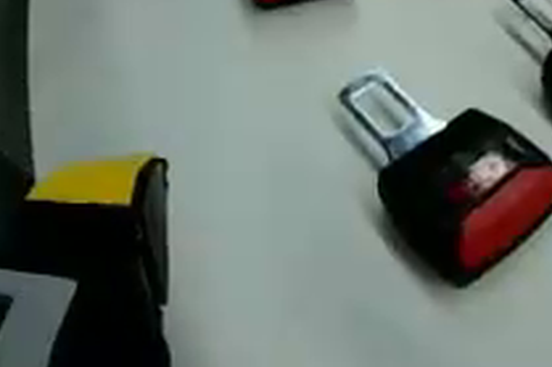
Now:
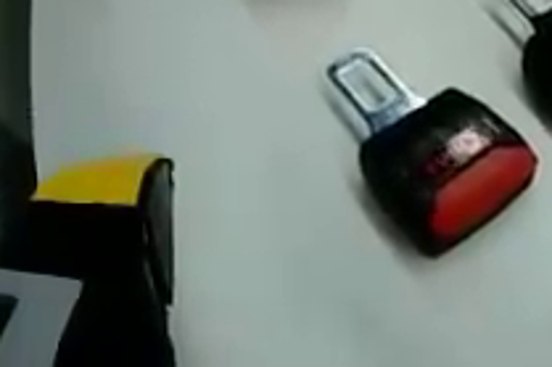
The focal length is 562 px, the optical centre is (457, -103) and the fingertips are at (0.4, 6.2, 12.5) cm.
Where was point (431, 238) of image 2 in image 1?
[458, 269]
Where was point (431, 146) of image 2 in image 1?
[453, 172]
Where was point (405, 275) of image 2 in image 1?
[431, 306]
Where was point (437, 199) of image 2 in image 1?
[462, 228]
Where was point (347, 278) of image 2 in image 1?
[369, 309]
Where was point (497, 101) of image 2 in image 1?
[519, 120]
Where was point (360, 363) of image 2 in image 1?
out of view
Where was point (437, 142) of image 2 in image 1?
[459, 168]
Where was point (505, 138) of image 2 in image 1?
[530, 159]
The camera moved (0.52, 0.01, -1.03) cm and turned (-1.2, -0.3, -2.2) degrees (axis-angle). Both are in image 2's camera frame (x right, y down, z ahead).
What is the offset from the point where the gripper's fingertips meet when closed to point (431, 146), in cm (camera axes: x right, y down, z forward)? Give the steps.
In image 1: (453, 172)
Lens distortion: noticeable, but triangulation still works here
With the camera's turn undone = (453, 172) rotated by (1.2, 0.3, 2.2) degrees = (446, 157)
Shift in x = 446 − 431 = 15 px
Pixels from centre = 446 − 457 = -11 px
Depth = (focal length × move right − pixels from centre × move ahead) / shift = (562 × 0.52 − (-11) × (-1.03)) / 15 = (292.24 − 11.33) / 15 = 280.91 / 15 = 18.7 cm
Right of the camera ≈ -0.9 cm
Down from the camera ≈ 8.9 cm
Offset = (right, down, depth) − fingertips = (-0.9, 8.9, 18.7) − (0.4, 6.2, 12.5) = (-1.3, 2.7, 6.2) cm
Between the fingers? no
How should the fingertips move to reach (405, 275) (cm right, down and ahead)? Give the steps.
In image 1: (431, 306)
Lens distortion: too large to triangulate
Depth by eye ≈ 16.6 cm
Right of the camera ≈ -1.8 cm
Down from the camera ≈ 13.4 cm
Offset = (right, down, depth) − fingertips = (-1.8, 13.4, 16.6) − (0.4, 6.2, 12.5) = (-2.2, 7.2, 4.1) cm
Between the fingers? no
